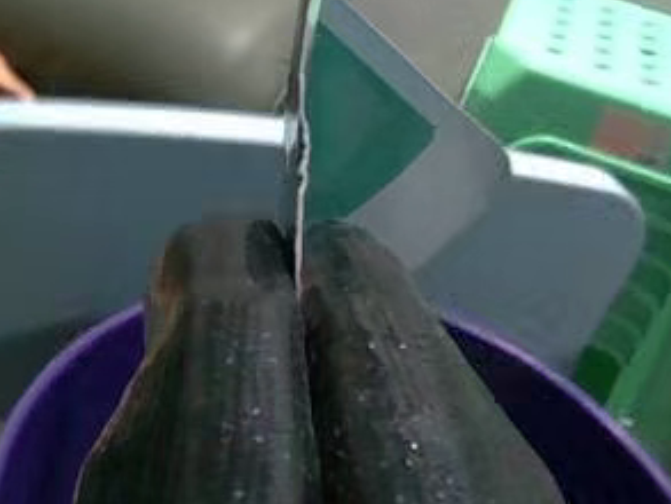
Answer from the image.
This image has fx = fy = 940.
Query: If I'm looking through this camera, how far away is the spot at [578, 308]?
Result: 52.9 cm, roughly.
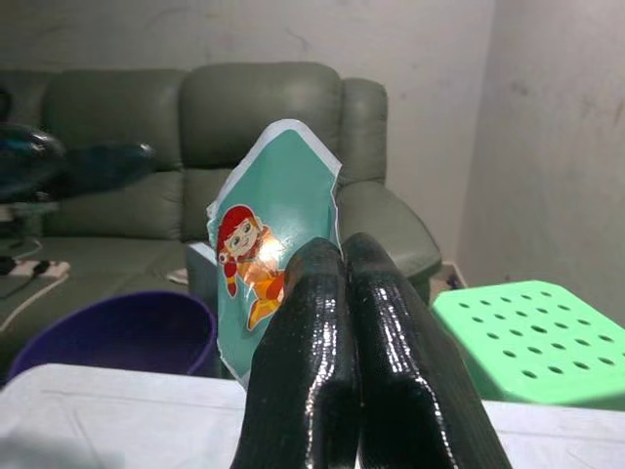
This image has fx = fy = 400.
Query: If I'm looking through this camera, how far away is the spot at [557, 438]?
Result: 26.2 cm, roughly.
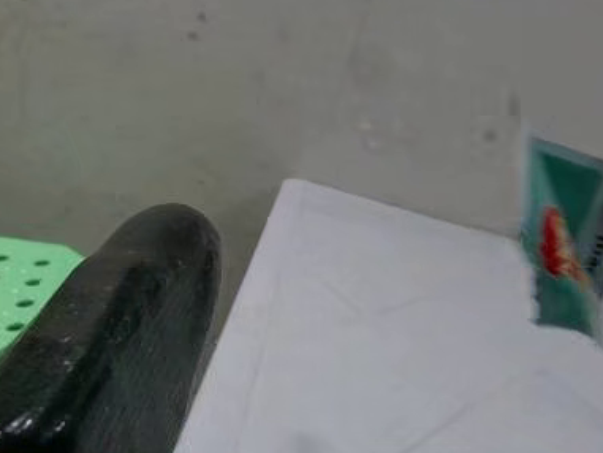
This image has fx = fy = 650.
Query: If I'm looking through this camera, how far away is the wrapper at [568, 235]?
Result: 22.6 cm, roughly.
